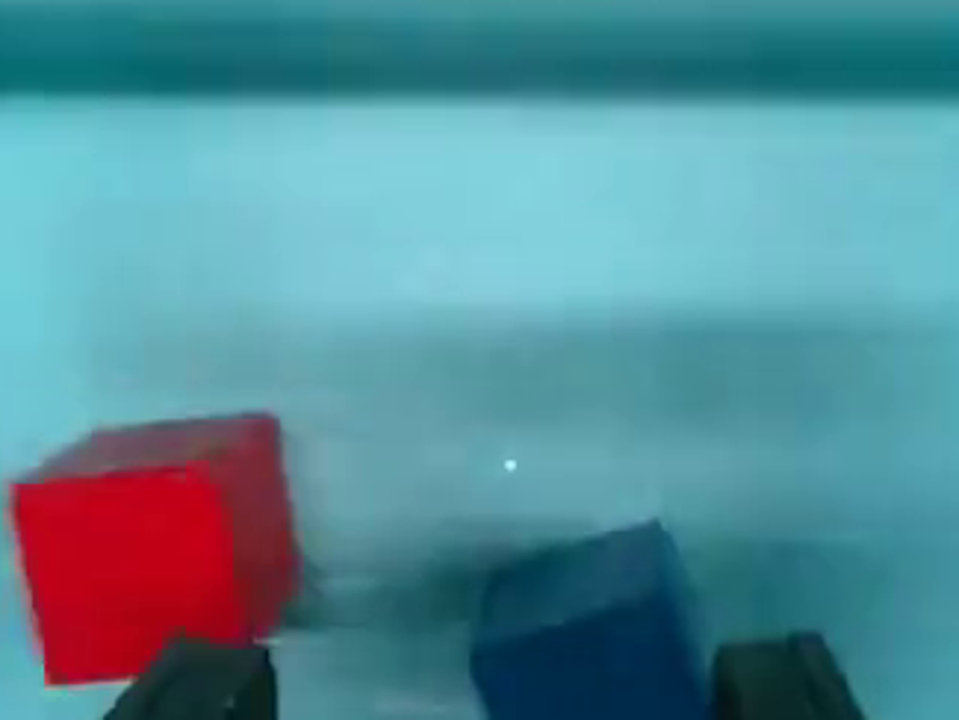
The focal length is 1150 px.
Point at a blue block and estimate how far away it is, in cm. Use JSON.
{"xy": [585, 650], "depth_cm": 24.9}
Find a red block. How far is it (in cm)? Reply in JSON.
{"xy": [154, 529], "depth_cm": 24.9}
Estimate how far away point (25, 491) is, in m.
0.248
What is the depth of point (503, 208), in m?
0.287
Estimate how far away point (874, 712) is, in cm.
30.7
